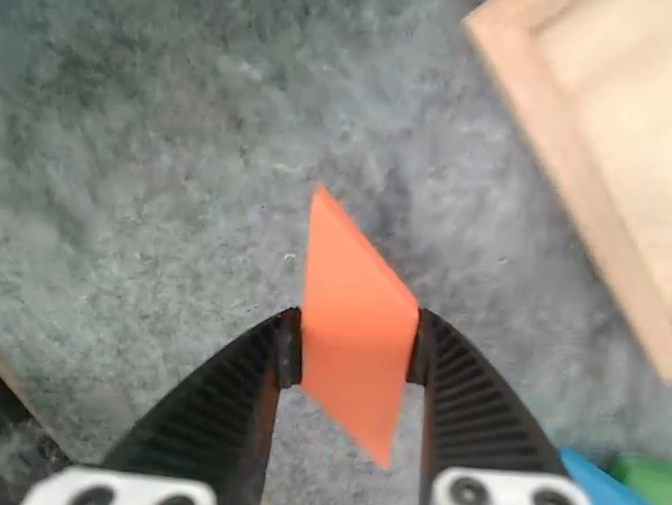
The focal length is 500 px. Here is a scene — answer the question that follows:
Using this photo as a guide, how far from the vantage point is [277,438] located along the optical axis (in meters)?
0.171

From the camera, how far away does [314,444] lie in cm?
17.2

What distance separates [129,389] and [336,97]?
4.47 inches

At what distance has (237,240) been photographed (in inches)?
5.47

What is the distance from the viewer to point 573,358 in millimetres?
156

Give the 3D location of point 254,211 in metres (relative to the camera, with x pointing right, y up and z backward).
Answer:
(-0.022, 0.011, -0.135)

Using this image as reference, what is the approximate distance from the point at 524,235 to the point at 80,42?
0.403ft

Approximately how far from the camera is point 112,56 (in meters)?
0.119

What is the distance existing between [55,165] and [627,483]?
0.659 ft

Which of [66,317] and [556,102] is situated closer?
[556,102]

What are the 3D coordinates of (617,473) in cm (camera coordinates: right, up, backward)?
(9.5, -7.4, -17.0)

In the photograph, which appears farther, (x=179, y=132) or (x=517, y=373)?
(x=517, y=373)

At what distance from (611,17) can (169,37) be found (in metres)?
0.102

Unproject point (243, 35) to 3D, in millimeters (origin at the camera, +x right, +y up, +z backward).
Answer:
(-22, 51, -117)

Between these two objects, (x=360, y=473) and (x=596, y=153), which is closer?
(x=596, y=153)

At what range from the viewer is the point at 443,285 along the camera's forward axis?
0.476 feet

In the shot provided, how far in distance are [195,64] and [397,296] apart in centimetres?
7.3

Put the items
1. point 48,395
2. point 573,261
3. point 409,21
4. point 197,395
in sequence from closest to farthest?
point 197,395 < point 409,21 < point 573,261 < point 48,395

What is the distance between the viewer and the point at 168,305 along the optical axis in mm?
148

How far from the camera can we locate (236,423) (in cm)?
8.9

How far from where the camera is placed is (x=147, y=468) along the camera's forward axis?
0.257 feet

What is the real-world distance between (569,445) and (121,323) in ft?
0.498

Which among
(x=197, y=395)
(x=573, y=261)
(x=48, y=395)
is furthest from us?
(x=48, y=395)
